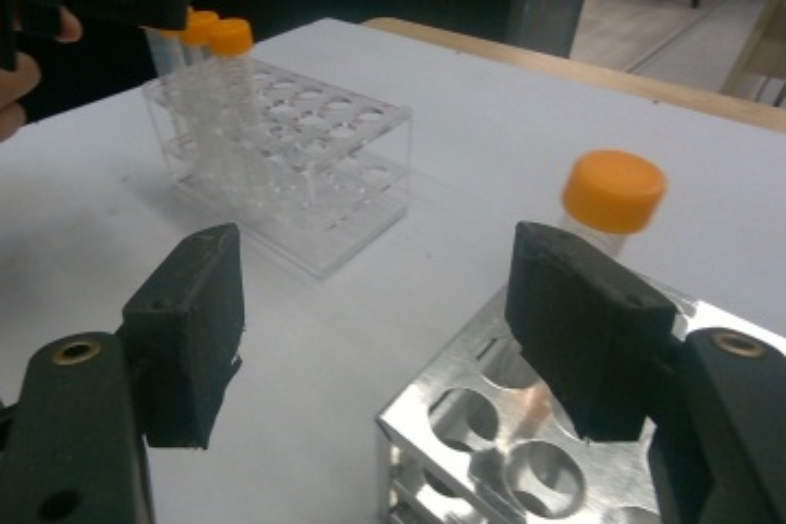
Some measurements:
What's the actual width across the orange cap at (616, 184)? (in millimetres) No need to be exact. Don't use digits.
Twenty millimetres.
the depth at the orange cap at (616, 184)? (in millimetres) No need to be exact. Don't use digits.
One hundred eight millimetres.
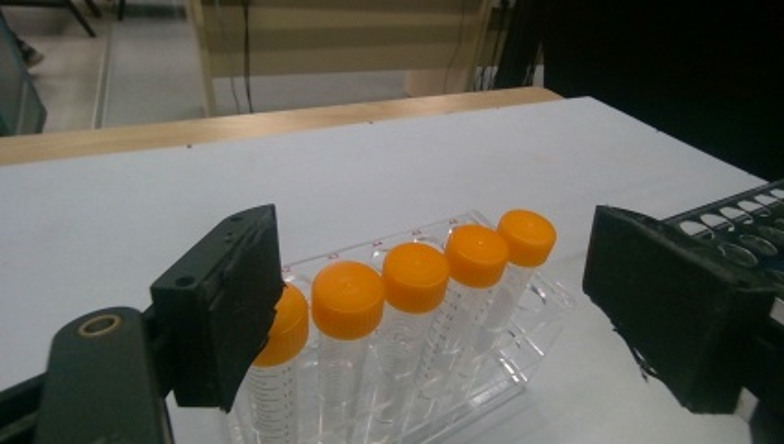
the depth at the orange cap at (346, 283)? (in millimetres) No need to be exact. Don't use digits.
One hundred thirteen millimetres.
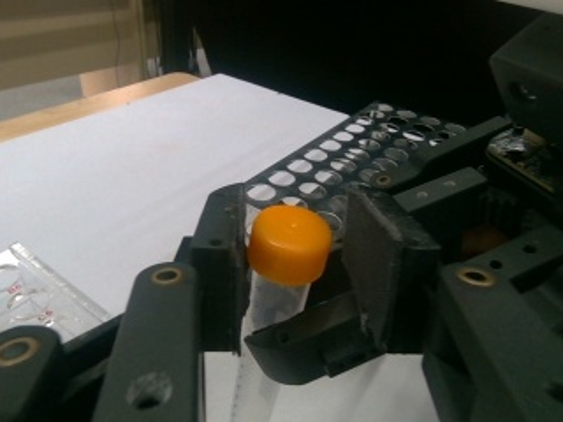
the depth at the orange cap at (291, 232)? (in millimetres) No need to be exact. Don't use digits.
Ninety-nine millimetres.
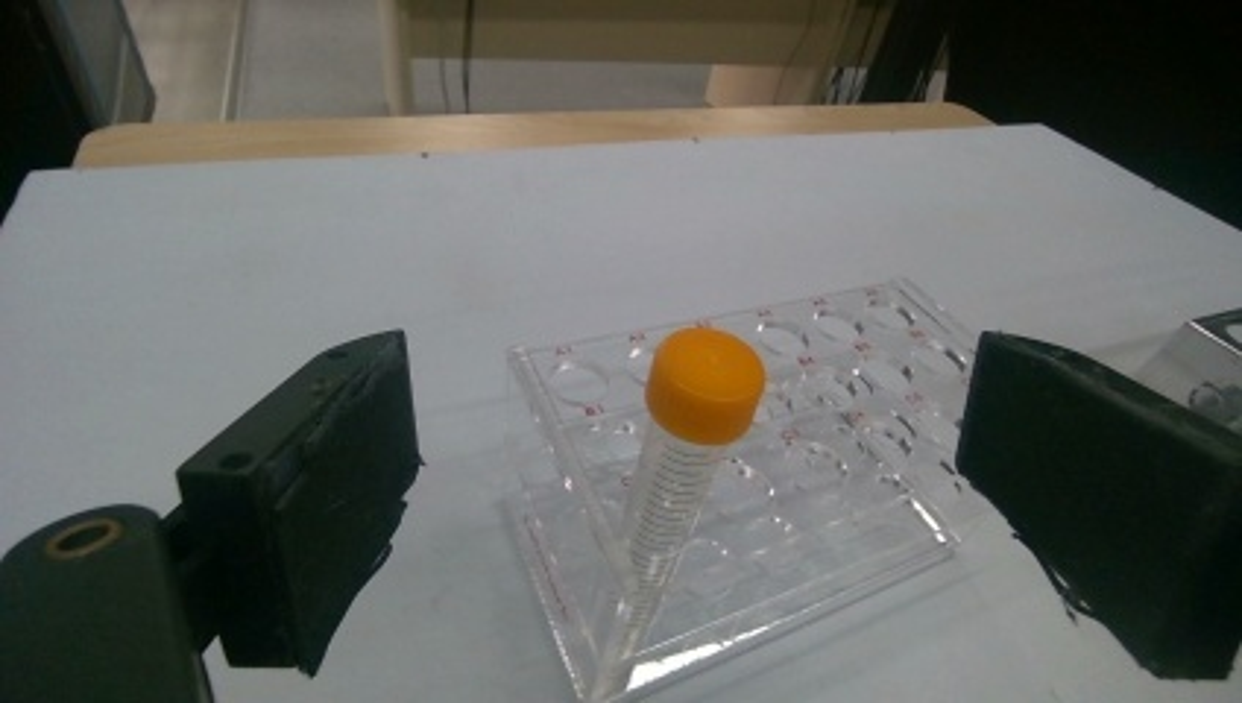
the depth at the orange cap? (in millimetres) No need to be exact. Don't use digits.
One hundred twelve millimetres.
